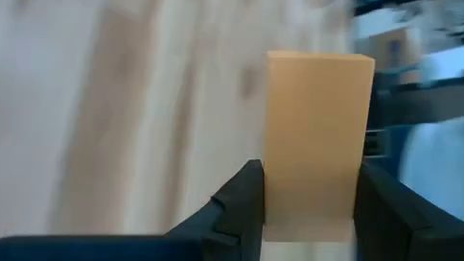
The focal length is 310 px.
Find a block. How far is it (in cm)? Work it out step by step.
Location: (318, 98)
Edges: (312, 240), (322, 53)
Size in the image = √((322 − 312)² + (240 − 53)²) = 187 px
Physical size ≈ 5.9 cm
Depth = focal length × physical size ÷ size in the image = 310 × 5.9 ÷ 187 = 9.8 cm
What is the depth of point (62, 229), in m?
0.181
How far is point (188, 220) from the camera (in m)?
0.065
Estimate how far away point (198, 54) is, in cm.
27.9
